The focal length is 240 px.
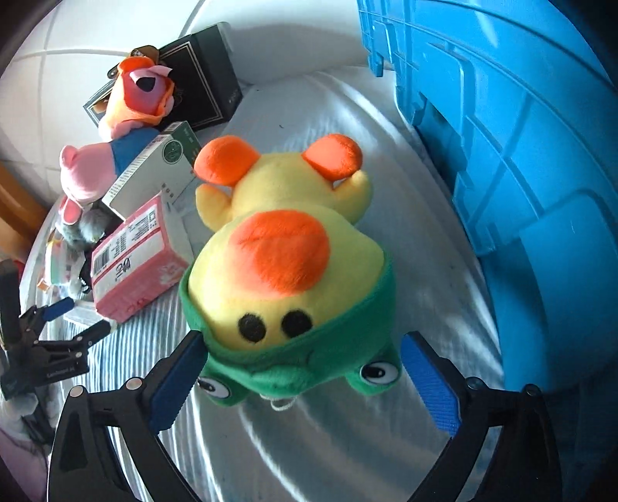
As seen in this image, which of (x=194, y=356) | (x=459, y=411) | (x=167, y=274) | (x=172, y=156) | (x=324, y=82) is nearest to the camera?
(x=459, y=411)

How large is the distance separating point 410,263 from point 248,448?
18.6cm

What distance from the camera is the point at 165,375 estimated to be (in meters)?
0.067

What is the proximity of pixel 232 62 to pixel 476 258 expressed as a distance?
506mm

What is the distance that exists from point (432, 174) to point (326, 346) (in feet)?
0.678

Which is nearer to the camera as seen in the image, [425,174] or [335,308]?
[335,308]

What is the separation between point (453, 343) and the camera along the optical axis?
140mm

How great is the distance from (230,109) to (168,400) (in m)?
0.406

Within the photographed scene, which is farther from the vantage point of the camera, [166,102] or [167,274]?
[166,102]

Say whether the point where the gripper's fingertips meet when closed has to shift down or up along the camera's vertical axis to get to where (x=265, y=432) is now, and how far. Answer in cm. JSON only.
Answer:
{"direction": "down", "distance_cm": 8.6}

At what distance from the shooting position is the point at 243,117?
12.09 inches

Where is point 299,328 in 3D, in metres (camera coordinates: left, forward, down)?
(0.002, 0.088, 0.026)

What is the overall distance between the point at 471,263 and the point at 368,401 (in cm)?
13.3

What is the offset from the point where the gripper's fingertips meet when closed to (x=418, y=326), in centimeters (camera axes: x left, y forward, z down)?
(-7.9, 2.1, 1.0)

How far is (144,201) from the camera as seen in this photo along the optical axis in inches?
8.96

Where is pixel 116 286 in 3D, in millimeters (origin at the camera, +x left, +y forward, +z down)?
(169, 163, 23)

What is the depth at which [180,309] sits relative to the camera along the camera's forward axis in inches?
7.43

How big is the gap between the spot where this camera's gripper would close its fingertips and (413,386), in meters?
0.088

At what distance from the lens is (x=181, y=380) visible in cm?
7.5

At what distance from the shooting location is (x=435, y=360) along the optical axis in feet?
0.254

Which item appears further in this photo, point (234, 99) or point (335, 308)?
point (234, 99)

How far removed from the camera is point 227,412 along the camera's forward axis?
0.478 feet

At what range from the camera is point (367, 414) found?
0.132m

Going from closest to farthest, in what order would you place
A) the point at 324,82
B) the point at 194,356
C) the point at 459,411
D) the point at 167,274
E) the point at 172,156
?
the point at 459,411 < the point at 194,356 < the point at 167,274 < the point at 172,156 < the point at 324,82

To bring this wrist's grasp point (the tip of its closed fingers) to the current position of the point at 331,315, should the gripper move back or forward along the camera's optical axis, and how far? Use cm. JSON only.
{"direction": "back", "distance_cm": 4.1}

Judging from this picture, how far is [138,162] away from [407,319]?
31.6 cm

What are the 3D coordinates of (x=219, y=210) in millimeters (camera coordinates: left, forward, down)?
(55, 146, -32)
